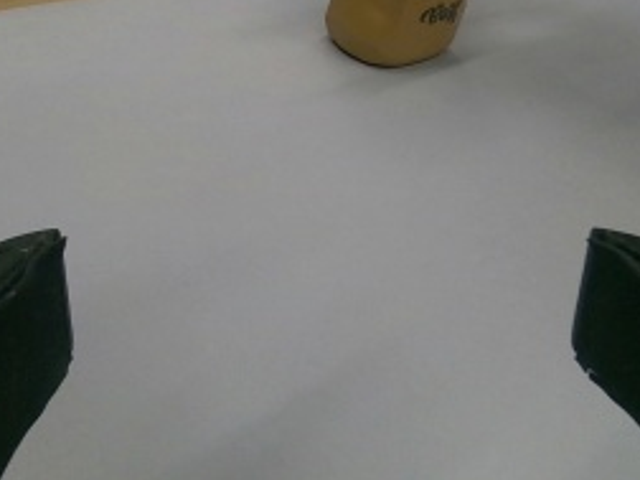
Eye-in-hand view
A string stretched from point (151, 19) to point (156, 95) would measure 3.9 inches.
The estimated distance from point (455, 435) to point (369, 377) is 1.2 inches.
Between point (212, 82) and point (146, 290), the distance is 6.0 inches.
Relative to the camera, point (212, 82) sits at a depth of 11.8 inches.
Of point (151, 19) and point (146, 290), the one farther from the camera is point (151, 19).
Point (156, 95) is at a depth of 11.1 inches.
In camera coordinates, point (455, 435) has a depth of 6.7 inches.
